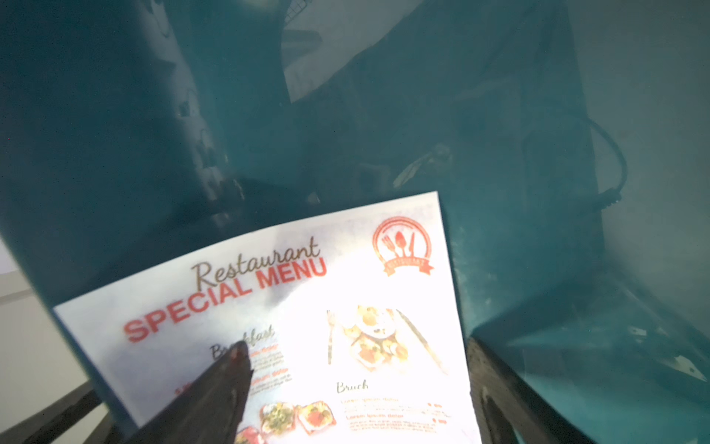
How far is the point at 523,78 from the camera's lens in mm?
67

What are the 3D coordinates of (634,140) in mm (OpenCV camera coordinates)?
(71, -18, 63)

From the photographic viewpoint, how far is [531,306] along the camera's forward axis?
0.09 meters

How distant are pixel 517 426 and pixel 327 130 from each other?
100 mm

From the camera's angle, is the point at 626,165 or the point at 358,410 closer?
the point at 626,165

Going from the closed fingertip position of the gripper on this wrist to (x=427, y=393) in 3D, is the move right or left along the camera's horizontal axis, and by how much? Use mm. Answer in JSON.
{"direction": "right", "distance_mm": 29}

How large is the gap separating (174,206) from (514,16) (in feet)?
0.41

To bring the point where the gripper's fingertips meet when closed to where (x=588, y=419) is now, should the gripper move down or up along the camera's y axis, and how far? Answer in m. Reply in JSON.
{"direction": "down", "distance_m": 0.019}

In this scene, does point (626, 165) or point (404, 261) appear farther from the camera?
point (404, 261)

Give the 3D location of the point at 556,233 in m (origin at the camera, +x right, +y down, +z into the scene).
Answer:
(0.061, 0.005, 0.076)

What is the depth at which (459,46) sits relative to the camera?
0.229 ft

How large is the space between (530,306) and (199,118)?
0.447 feet

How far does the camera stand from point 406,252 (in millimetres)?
92

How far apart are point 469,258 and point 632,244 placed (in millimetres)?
43

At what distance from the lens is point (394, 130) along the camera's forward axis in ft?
0.27

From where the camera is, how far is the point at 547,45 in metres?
0.06

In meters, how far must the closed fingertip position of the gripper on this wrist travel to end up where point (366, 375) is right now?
0.02

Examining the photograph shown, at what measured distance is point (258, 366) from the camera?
0.09 m

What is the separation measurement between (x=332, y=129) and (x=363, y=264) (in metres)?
0.05

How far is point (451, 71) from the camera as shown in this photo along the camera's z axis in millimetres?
72

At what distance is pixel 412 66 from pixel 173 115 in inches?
3.45

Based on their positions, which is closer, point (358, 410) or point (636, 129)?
point (636, 129)

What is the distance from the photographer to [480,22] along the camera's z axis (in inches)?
2.63

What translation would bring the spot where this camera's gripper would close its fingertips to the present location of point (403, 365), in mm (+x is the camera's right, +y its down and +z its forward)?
(19, 7, 8)

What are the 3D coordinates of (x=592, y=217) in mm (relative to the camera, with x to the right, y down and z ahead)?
(68, 0, 71)
